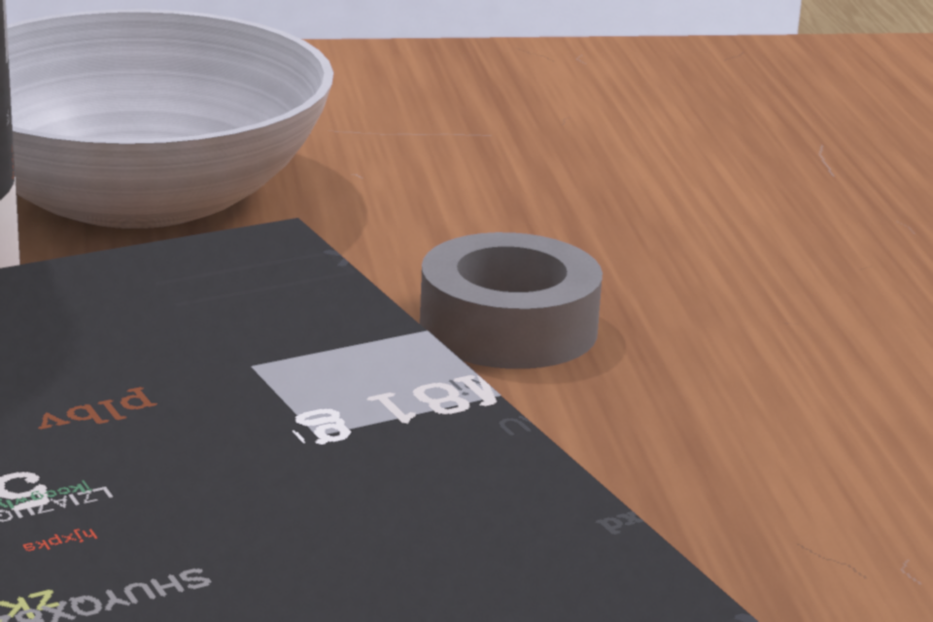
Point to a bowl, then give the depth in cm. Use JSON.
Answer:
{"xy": [155, 99], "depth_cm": 72.6}

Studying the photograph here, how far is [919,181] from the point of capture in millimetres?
733

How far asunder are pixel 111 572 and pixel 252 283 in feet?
0.468

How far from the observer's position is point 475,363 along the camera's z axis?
1.941 ft

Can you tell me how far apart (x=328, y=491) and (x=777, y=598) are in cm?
11.1

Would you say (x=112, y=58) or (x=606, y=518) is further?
(x=112, y=58)

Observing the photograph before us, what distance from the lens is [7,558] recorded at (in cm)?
43.3

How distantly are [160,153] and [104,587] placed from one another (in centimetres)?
22.1

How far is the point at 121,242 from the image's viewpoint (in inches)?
25.82

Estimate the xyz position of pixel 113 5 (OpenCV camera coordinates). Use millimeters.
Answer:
(-494, -427, 2925)

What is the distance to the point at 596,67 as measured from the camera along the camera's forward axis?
826mm

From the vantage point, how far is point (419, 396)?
50.5 centimetres

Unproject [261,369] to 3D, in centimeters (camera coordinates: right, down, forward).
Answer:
(-5.0, 1.4, 51.3)

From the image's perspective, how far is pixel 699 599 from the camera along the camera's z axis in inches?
16.96

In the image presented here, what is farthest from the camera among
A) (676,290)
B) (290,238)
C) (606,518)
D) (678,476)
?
(676,290)

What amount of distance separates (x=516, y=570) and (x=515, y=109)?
0.366m

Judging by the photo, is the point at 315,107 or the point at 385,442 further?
the point at 315,107

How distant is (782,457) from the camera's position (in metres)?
0.552
